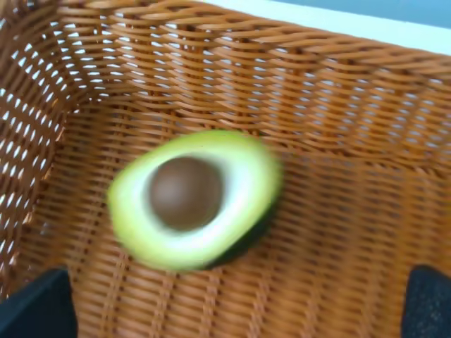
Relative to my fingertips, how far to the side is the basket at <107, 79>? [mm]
left 71 mm

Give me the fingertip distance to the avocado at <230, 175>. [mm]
108 mm

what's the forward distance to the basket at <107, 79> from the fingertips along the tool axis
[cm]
17.0 cm

